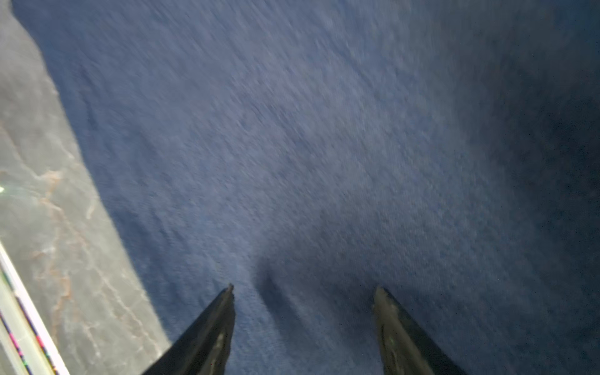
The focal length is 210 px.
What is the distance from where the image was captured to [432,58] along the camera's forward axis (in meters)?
0.084

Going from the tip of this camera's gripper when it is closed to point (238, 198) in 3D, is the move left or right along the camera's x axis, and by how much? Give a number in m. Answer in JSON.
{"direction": "left", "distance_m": 0.032}

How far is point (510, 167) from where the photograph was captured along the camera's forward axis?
0.081m

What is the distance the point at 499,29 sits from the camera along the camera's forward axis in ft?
0.256

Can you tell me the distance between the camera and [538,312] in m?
0.082

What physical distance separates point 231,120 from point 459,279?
12.3 centimetres

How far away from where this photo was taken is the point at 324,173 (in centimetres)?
9.7

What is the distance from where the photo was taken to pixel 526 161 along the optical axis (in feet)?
0.259

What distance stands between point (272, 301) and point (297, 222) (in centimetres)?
4.2

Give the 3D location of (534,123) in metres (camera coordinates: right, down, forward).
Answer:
(0.086, -0.020, 0.078)

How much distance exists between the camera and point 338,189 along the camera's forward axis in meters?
0.096

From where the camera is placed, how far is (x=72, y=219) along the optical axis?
0.463 feet

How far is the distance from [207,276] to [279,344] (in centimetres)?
5.2

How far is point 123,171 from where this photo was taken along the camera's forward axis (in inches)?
4.94

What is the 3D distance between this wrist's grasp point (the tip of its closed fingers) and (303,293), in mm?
10

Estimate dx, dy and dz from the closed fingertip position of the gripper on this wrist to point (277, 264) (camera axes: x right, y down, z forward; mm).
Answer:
(-11, -11, 12)

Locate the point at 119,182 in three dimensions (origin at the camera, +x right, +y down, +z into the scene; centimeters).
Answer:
(-11.1, 0.0, 12.7)

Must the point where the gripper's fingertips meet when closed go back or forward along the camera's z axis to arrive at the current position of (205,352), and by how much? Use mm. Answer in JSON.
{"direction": "back", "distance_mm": 30}

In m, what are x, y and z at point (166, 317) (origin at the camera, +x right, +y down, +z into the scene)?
(-0.082, 0.077, 0.128)

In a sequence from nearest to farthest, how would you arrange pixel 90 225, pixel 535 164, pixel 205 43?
1. pixel 535 164
2. pixel 205 43
3. pixel 90 225

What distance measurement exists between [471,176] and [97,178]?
0.662 ft

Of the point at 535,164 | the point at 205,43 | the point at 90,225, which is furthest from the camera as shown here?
the point at 90,225

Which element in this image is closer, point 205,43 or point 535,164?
point 535,164

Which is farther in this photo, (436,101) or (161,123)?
(161,123)

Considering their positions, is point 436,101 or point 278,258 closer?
point 436,101

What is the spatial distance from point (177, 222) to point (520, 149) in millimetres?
162

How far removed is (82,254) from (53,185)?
49 millimetres
